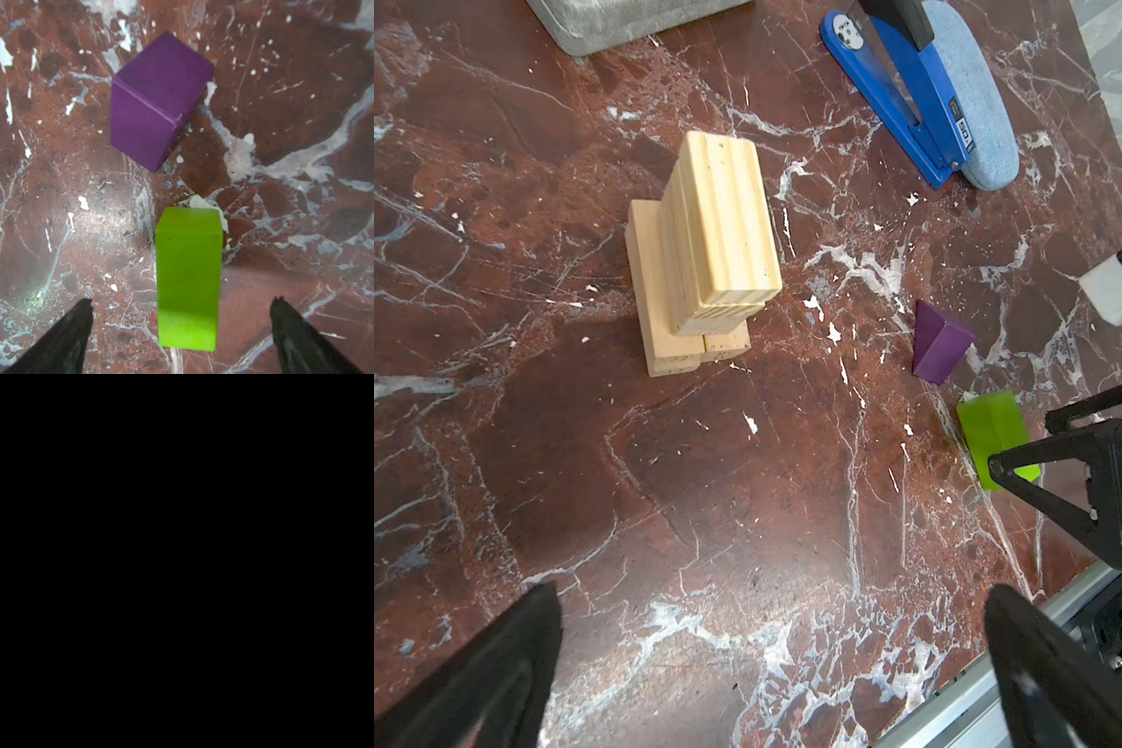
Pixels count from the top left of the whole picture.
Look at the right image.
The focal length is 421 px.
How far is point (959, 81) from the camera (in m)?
0.342
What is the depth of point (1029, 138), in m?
0.443
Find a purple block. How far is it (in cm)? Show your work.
Location: (938, 342)
Endpoints: (912, 372), (947, 317)
Apparent size = sqrt((947 - 912)^2 + (372 - 317)^2) = 65 px
True size: about 4.3 cm
Depth = focal length * true size / apparent size = 421 * 4.3 / 65 = 27.9 cm
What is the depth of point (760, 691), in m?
0.216
